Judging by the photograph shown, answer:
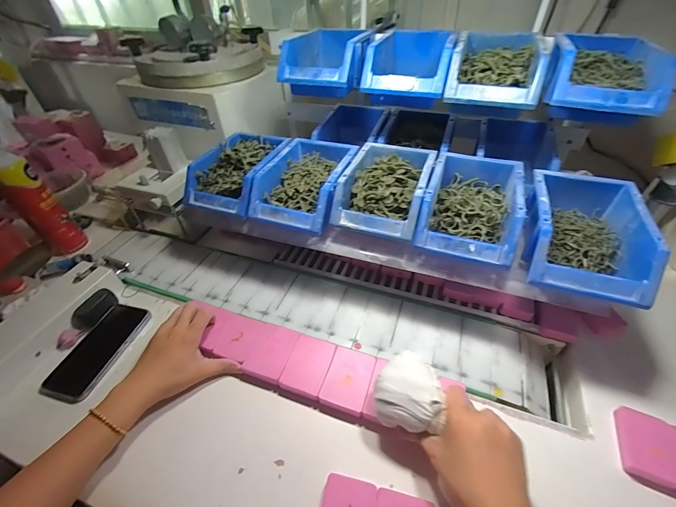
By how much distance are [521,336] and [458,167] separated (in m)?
0.278

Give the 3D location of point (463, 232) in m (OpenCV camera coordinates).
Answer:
(0.174, -0.030, 0.430)

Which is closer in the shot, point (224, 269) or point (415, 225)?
point (415, 225)

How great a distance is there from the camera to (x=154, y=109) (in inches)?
25.44

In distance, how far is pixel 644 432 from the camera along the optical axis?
0.357 m

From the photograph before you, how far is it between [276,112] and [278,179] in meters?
0.325

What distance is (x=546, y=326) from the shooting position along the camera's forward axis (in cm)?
46.6

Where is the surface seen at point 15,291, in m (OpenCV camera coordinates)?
(-0.563, 0.066, 0.541)

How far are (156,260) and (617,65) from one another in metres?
0.801

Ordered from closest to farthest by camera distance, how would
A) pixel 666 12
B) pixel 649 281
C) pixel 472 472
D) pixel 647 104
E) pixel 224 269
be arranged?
pixel 472 472 < pixel 649 281 < pixel 647 104 < pixel 224 269 < pixel 666 12

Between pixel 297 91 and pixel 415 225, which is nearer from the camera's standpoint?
pixel 415 225

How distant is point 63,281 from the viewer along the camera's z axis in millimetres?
526

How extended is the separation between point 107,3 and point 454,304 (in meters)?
1.473

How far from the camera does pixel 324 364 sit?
1.385 feet

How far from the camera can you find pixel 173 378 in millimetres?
395

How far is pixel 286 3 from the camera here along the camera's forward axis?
97.2 cm

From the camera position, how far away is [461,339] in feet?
1.492

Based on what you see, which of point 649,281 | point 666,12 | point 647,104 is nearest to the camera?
point 649,281

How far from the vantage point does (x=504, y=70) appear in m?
0.455

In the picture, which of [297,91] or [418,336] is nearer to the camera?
[418,336]

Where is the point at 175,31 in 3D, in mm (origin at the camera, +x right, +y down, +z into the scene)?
(-307, -420, 586)

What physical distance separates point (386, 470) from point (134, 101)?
2.529ft

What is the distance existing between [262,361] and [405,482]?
0.225m
